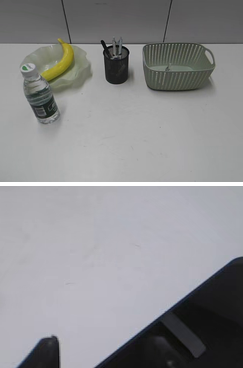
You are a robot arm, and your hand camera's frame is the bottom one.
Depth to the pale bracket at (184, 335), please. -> 1.261 m.
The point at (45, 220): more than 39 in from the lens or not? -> No.
